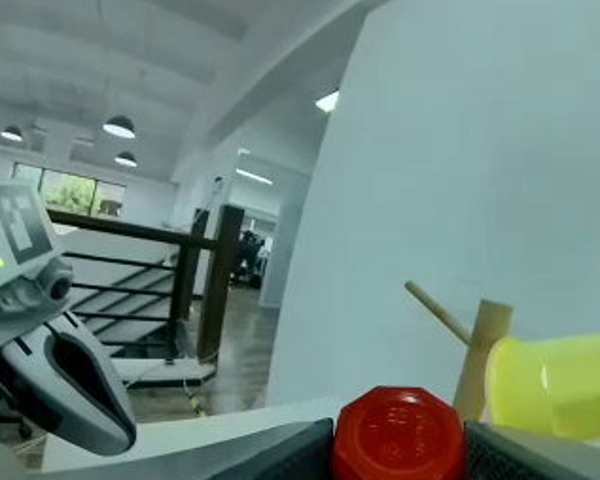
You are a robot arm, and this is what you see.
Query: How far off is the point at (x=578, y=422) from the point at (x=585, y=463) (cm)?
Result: 6.3 cm
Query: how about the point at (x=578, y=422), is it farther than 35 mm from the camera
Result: Yep
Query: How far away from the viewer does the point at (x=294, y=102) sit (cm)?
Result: 455.6 cm
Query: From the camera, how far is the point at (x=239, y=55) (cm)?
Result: 332.3 cm
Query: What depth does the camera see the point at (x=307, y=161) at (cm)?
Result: 488.9 cm
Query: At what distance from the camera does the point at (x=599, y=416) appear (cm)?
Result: 5.7 cm
